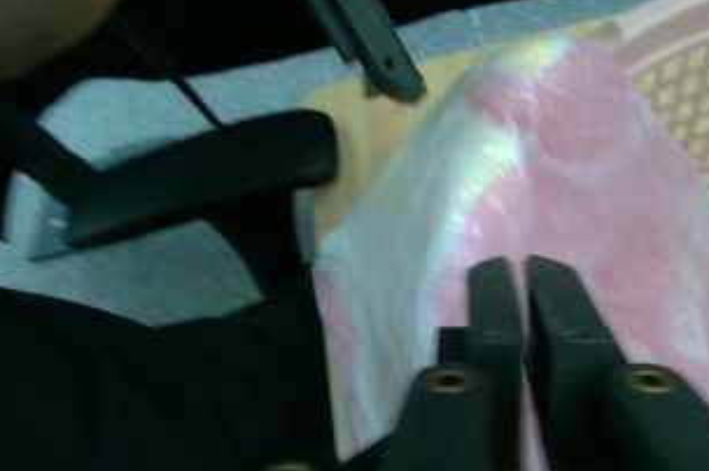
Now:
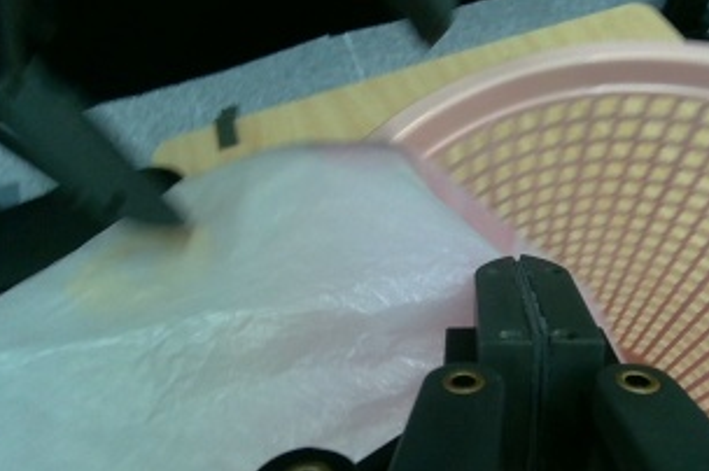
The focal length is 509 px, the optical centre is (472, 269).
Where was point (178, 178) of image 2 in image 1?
[328, 122]
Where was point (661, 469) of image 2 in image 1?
on the gripper
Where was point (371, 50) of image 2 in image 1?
[497, 27]
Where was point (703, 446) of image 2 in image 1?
on the gripper
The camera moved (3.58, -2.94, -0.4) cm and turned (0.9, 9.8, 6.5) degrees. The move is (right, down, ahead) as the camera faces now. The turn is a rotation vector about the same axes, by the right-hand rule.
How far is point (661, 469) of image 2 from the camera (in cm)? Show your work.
In image 1: it moves with the camera, so can't triangulate
Estimated depth ≈ 5.3 cm
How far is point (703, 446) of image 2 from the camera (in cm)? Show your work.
In image 1: it moves with the camera, so can't triangulate
Estimated depth ≈ 5.7 cm
